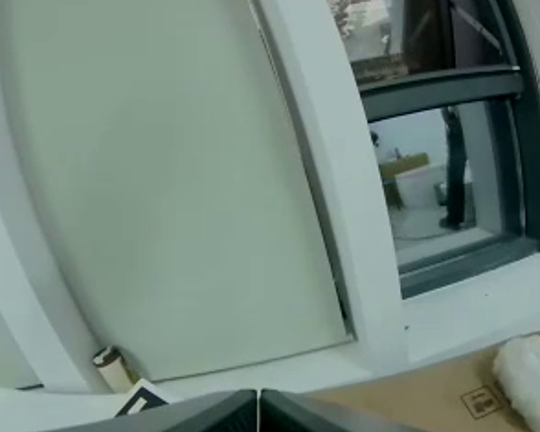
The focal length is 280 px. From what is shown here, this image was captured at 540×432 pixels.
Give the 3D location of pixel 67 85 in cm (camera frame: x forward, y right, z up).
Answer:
(66.2, -56.1, 38.9)

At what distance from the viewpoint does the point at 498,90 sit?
0.769 metres

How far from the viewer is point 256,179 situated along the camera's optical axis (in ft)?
2.273

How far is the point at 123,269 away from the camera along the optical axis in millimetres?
718

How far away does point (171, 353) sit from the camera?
74.5 cm

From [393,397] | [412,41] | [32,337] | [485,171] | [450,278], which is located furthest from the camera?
[412,41]

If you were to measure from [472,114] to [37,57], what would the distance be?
1.583m

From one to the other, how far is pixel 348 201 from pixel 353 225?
0.157 feet

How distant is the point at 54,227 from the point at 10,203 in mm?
147

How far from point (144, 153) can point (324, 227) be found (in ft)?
1.629

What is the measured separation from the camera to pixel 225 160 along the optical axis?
688mm

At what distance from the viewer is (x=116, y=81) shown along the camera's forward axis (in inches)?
26.13

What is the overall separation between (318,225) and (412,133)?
0.784 metres

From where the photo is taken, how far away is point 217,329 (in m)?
0.732

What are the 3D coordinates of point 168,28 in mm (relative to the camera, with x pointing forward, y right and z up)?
(651, -257, 495)

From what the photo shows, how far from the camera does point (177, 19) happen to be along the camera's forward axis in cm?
64.9

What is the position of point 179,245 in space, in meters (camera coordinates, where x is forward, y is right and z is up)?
(0.709, -0.241, -0.074)

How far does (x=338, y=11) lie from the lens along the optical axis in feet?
4.558

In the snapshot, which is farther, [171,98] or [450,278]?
[450,278]

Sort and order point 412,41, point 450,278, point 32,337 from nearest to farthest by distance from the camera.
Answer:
point 32,337 → point 450,278 → point 412,41

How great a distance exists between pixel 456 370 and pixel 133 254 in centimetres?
80.0

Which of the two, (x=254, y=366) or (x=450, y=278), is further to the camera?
(x=450, y=278)
